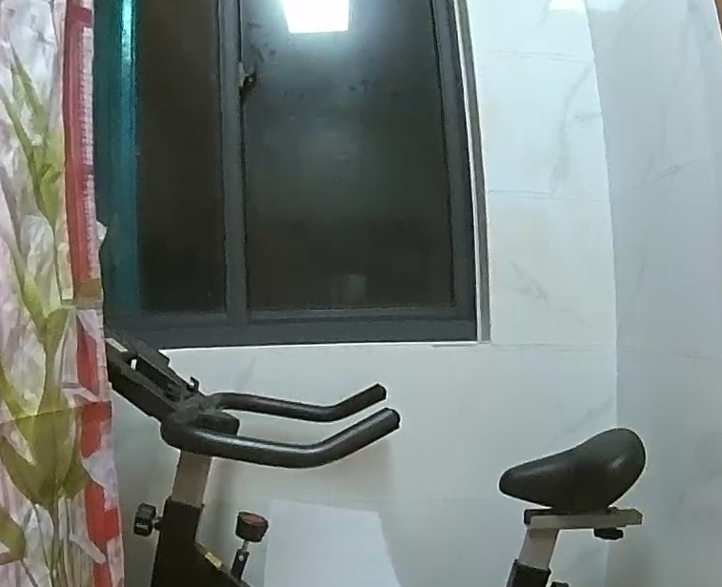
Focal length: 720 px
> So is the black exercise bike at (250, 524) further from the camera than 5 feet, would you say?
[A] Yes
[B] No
[B] No
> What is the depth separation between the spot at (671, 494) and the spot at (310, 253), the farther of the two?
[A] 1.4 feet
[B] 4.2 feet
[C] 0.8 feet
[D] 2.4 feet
[A] 1.4 feet
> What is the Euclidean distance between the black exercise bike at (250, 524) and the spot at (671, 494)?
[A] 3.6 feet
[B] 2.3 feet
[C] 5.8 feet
[B] 2.3 feet
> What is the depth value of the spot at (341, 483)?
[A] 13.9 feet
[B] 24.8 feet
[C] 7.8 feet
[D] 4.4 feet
[D] 4.4 feet
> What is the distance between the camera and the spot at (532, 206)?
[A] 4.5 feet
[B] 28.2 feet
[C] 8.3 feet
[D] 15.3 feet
[A] 4.5 feet
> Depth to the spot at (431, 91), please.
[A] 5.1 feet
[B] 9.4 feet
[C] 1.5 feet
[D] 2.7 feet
[A] 5.1 feet
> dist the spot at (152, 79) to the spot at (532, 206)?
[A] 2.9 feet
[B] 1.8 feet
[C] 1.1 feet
[A] 2.9 feet
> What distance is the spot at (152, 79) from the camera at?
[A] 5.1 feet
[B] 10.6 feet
[A] 5.1 feet
